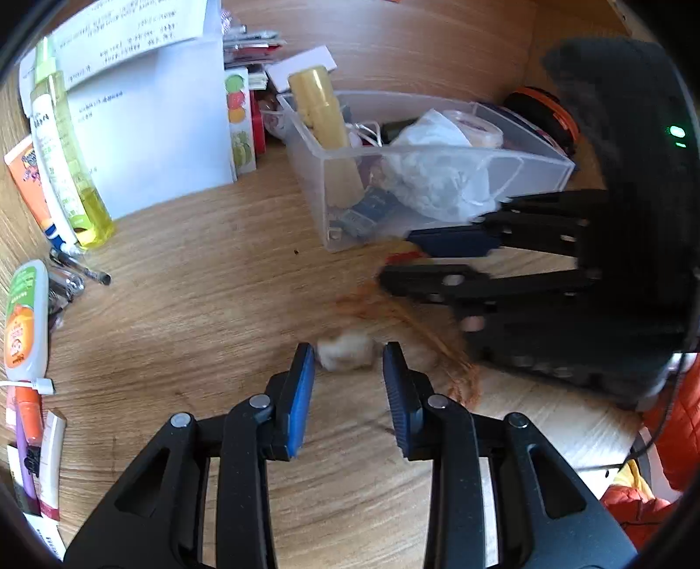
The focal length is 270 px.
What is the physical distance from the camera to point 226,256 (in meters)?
0.167

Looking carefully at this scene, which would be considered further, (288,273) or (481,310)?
(288,273)

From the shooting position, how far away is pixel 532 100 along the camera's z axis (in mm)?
306

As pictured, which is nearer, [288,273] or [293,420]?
[293,420]

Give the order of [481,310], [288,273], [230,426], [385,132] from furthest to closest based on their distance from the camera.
[385,132], [288,273], [481,310], [230,426]

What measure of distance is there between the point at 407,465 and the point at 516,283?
8.9cm

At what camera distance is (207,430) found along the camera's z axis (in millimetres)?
66

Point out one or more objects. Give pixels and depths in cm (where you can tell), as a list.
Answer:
- orange cord (439, 345)
- bench (197, 307): 14.0 cm
- pale shell (346, 350): 12.2 cm
- yellow bottle (66, 145)

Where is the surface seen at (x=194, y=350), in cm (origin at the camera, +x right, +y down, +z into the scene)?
(-8.3, 3.6, 12.3)

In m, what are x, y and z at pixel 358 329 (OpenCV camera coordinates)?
(0.005, 0.024, 0.140)

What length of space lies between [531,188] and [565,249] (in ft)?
0.413

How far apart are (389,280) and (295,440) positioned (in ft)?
0.304

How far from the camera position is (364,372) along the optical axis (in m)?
0.125

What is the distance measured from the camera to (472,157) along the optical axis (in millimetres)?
143

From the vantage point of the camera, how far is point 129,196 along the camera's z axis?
184 millimetres

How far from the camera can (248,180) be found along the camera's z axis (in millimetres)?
230

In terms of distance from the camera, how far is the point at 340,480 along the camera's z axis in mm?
91

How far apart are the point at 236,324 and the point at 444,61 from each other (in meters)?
0.468
